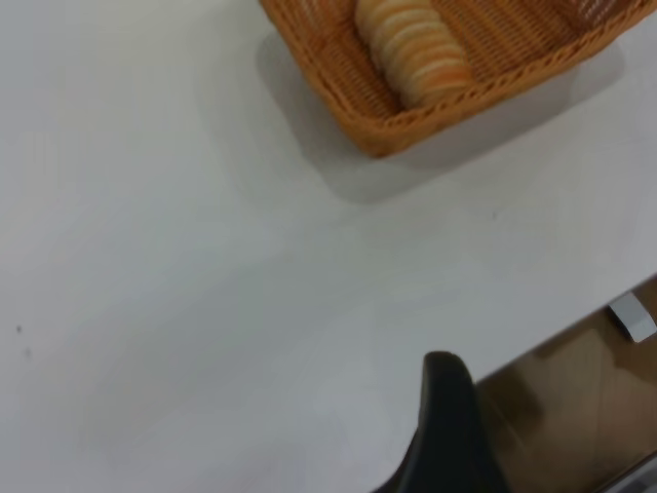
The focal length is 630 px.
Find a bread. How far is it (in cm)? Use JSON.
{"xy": [412, 46], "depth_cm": 50.2}
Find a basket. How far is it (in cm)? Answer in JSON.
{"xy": [380, 128], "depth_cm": 42.2}
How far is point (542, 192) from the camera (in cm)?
51.0
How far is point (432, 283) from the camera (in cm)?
47.4
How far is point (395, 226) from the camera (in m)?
0.495
